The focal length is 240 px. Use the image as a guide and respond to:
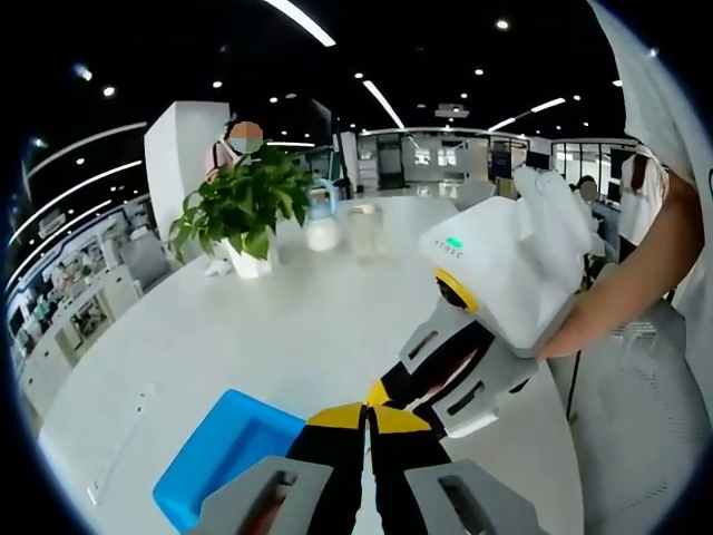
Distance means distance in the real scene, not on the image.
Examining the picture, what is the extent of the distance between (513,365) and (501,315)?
0.05 metres

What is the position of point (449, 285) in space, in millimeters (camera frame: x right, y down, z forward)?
(35, -1, 100)

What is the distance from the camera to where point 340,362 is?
30.5 cm

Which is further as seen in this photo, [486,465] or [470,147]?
[470,147]

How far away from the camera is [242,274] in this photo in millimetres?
588

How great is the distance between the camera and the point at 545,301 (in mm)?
80

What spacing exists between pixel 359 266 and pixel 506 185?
4564 mm

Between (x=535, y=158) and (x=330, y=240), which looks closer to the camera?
(x=330, y=240)

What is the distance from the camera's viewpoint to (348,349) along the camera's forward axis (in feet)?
1.07

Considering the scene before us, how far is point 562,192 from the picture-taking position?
64mm

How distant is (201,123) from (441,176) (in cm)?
517.5

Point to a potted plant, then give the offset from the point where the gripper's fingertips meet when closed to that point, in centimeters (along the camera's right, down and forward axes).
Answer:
[247, 194], offset (-25.5, -25.4, 29.4)

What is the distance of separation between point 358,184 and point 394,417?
5877 millimetres

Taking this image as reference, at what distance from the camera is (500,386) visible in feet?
0.36

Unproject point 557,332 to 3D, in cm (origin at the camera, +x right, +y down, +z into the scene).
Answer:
(10.7, 2.5, 10.1)

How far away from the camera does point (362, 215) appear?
0.49m

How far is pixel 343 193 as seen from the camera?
6.323 ft

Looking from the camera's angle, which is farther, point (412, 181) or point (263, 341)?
point (412, 181)
